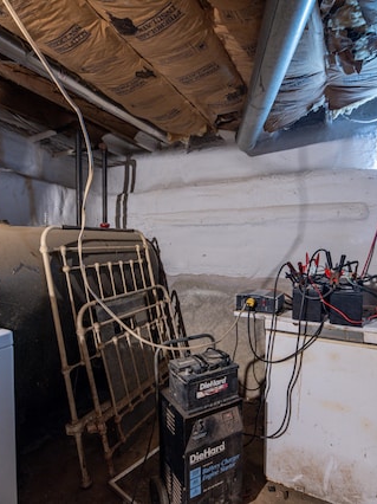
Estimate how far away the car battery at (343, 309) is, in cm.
133.9
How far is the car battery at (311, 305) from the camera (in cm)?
142.0
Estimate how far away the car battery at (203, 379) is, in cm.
130.7
